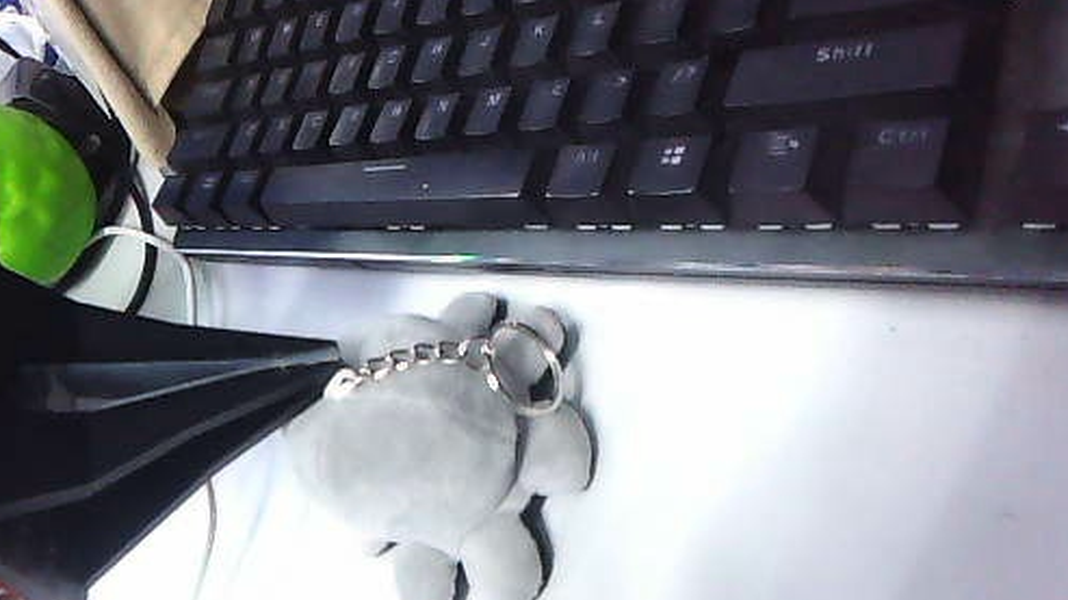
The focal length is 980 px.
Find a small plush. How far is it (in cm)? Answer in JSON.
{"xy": [423, 453], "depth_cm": 22.9}
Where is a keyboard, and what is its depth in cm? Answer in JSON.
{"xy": [726, 40], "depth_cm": 21.7}
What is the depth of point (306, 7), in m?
0.34
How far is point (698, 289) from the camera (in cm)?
24.4
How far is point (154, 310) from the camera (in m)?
0.41
